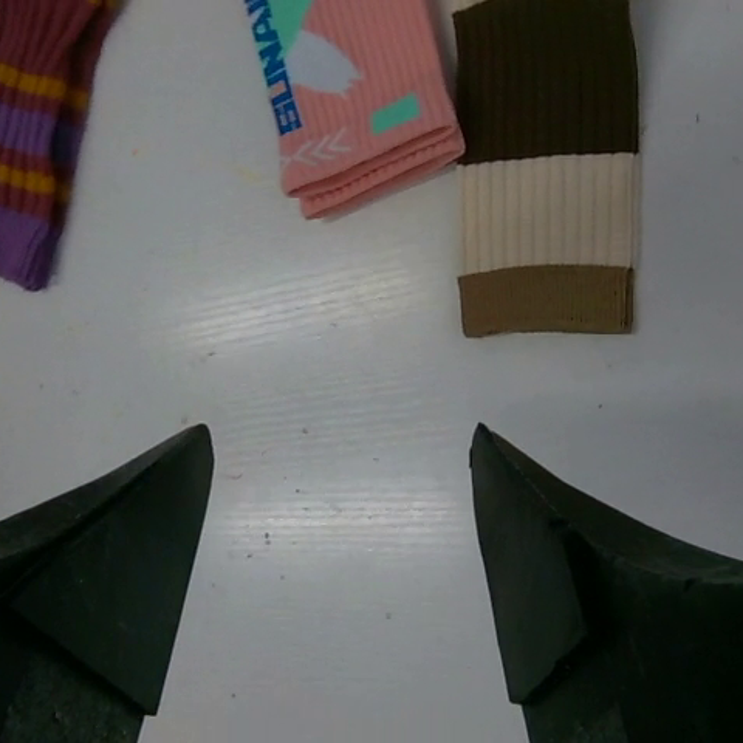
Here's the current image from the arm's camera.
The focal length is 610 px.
The axial distance from the jaws to the sock at (550, 169) is 0.147m.
The off-center distance of the sock at (550, 169) from the gripper centerline is 0.084m to the right.
